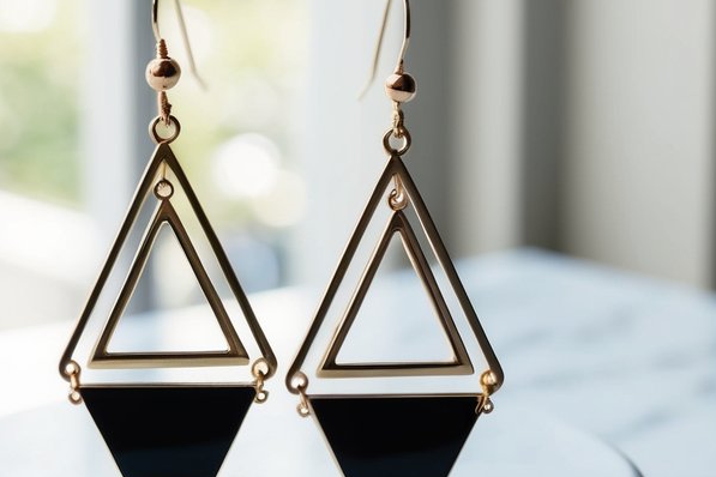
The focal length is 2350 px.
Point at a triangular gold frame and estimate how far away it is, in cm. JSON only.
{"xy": [444, 260], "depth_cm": 32.2}
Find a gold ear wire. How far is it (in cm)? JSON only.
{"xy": [170, 65], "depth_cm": 32.2}
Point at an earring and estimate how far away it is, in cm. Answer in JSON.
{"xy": [142, 402], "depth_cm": 32.1}
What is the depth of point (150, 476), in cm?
32.6
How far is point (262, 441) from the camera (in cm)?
34.8
